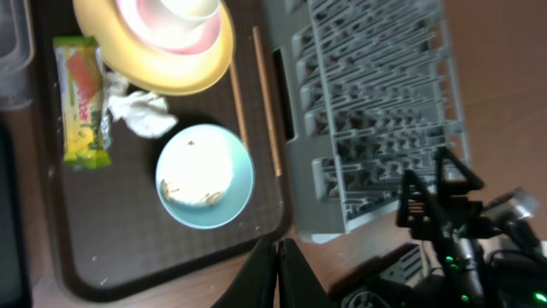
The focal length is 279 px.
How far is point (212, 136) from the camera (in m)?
0.35
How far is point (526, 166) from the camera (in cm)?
73.4
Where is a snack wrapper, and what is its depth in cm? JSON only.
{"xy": [82, 99], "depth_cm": 28.5}
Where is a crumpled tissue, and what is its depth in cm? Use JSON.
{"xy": [141, 113], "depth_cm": 30.4}
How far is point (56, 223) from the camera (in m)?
0.27
